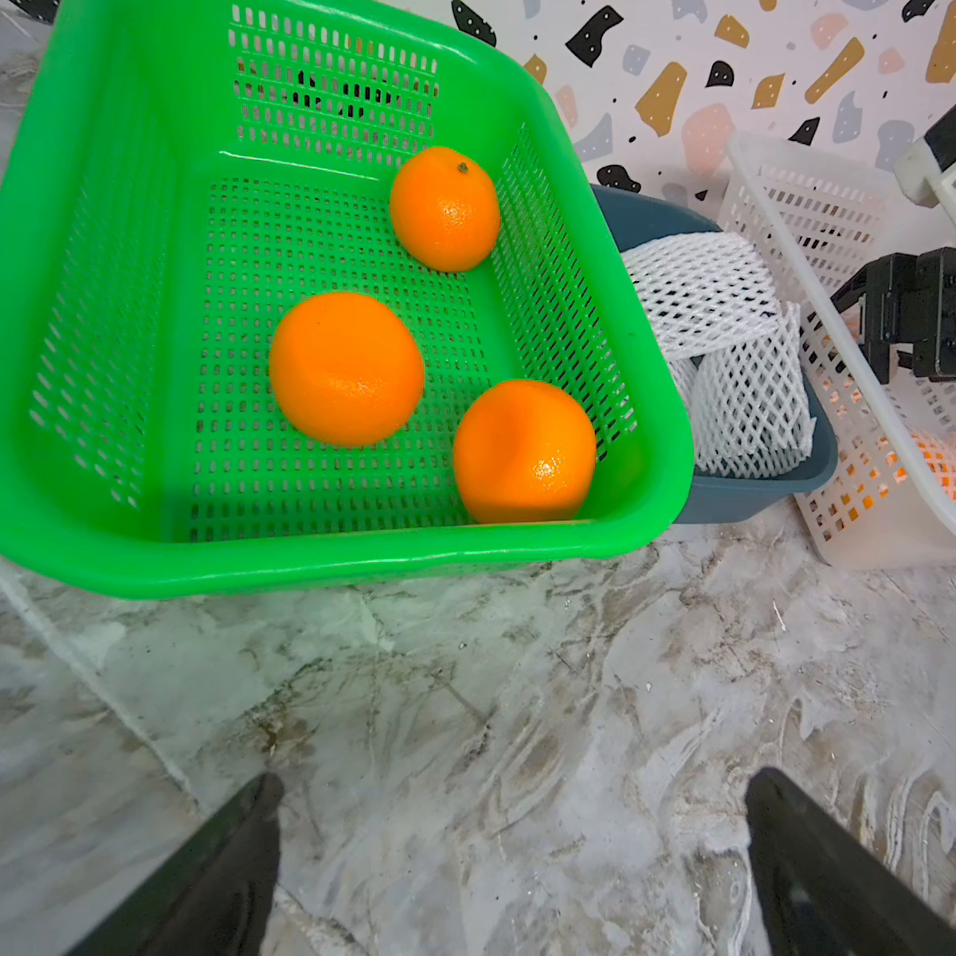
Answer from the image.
In reality, the orange at (347, 363) is 7 cm wide.
The camera sees the dark blue bin at a depth of 30 cm.
